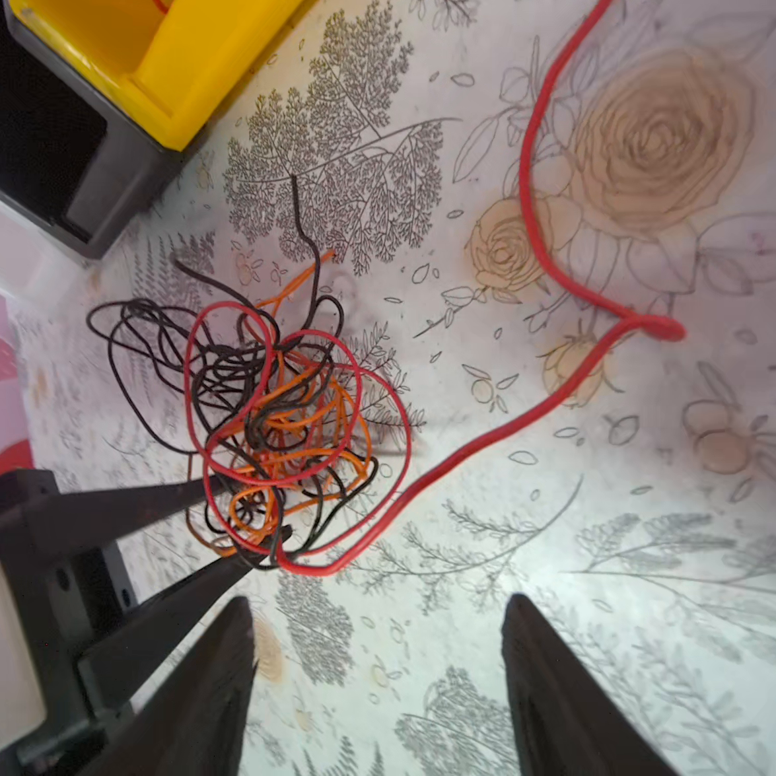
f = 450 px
How far is the yellow bin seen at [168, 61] from my fingertips? (Unit: millimetres) Answer: 194 mm.
